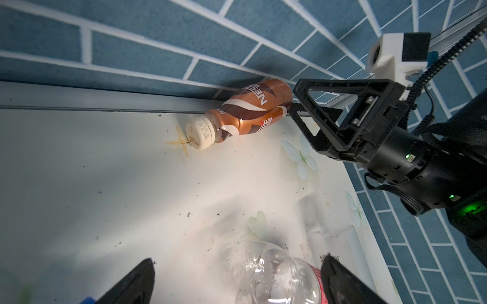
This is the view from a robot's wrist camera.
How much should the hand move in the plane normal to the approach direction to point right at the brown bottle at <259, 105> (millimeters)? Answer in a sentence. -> In the end effector's frame, pointing the fingers straight at the brown bottle at <259, 105> calls for a shift of 31 millimeters to the right and 56 millimeters up.
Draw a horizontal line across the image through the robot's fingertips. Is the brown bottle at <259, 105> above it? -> Yes.
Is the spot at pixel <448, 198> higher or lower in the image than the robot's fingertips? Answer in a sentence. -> The spot at pixel <448, 198> is higher in the image.
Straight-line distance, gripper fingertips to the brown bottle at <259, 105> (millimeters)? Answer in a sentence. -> The separation between the fingertips and the brown bottle at <259, 105> measures 172 millimeters.
